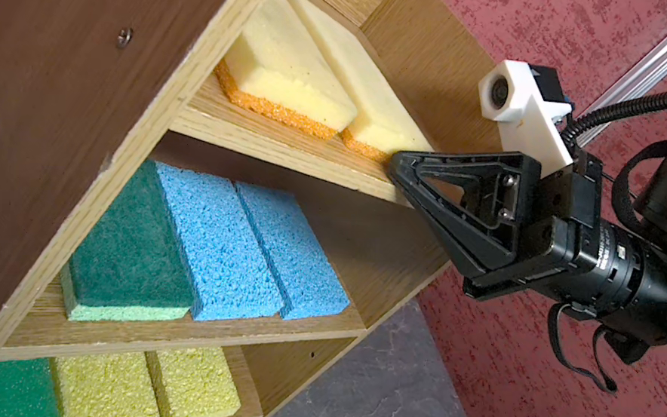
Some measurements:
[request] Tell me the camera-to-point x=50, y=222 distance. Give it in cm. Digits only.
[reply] 20.6
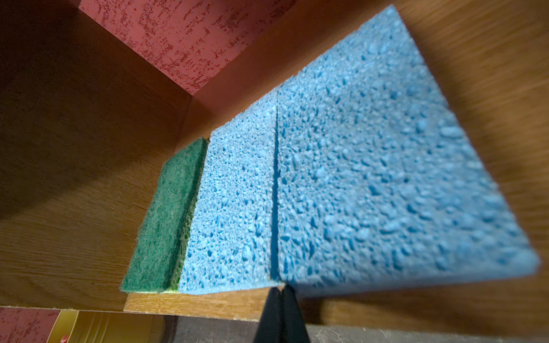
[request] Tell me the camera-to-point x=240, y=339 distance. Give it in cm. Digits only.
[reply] 31.2
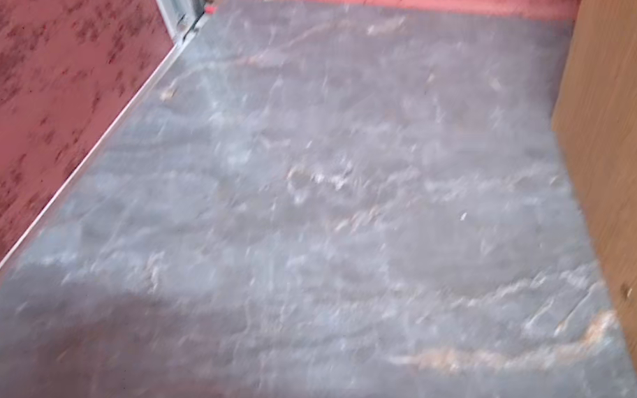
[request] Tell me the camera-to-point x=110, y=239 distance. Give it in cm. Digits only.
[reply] 29.1
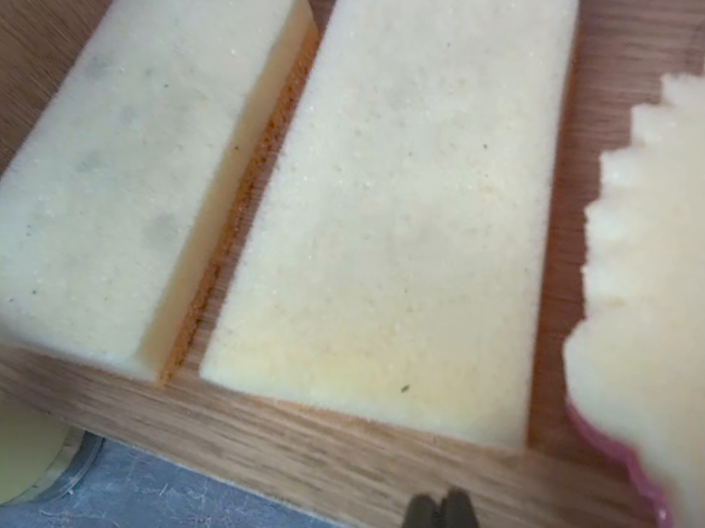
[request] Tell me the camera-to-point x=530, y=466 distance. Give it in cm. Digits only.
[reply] 12.1
